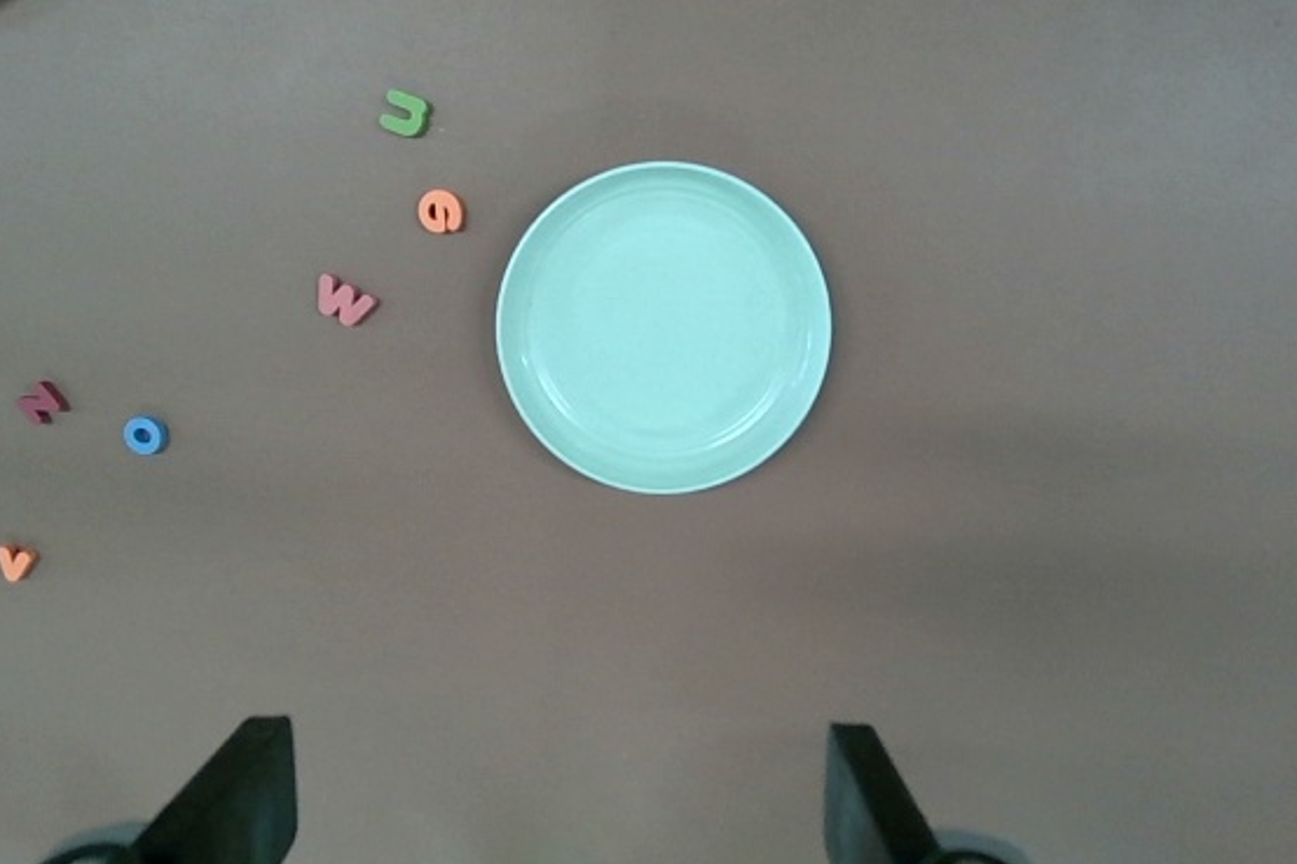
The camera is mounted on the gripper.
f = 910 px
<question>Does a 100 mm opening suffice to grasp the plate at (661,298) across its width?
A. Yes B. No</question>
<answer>B</answer>
